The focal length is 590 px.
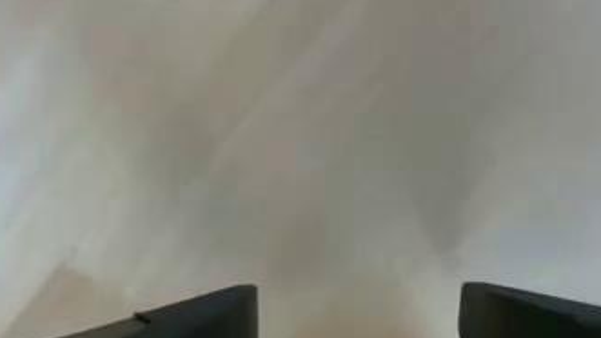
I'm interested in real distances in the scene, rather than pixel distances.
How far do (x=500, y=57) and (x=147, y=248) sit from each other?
0.067m

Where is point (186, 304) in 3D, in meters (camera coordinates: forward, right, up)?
(0.084, -0.017, -0.020)

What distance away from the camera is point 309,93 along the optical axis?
3.60 inches

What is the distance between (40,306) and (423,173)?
0.250 feet

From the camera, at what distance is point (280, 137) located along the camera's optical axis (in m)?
0.095

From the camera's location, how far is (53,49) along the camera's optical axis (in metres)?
0.088

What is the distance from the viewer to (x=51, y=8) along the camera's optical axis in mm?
85

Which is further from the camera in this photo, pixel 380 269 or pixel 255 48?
pixel 380 269

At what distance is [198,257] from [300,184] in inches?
0.94

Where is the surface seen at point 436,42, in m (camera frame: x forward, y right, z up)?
(0.088, 0.020, 0.018)

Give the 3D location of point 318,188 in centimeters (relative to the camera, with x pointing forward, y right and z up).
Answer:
(9.9, 0.3, -0.3)

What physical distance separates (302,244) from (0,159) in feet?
0.172

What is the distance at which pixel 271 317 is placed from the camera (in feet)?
0.372

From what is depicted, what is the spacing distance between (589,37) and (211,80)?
0.185ft

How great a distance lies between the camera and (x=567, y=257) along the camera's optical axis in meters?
0.107

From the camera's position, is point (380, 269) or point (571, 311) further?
point (380, 269)

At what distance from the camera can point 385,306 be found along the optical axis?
0.369 ft

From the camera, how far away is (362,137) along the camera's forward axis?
9.5cm

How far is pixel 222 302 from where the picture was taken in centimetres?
8.5

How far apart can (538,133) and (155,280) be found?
0.072 metres
